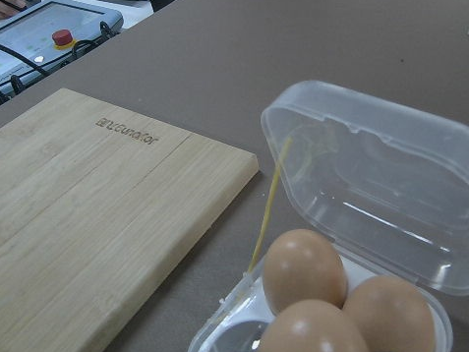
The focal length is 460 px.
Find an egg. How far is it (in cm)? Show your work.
Position in the image: (303, 267)
Endpoints: (262, 274), (342, 265)
Span in the image = sqrt((342 - 262)^2 + (274 - 265)^2) = 81 px
Real span: about 4.0 cm
Depth = focal length * real span / span in the image = 460 * 4.0 / 81 = 22.7 cm
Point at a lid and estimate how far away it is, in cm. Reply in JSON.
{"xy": [396, 181], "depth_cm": 22.9}
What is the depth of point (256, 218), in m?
0.319
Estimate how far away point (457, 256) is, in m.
0.220
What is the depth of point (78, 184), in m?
0.347
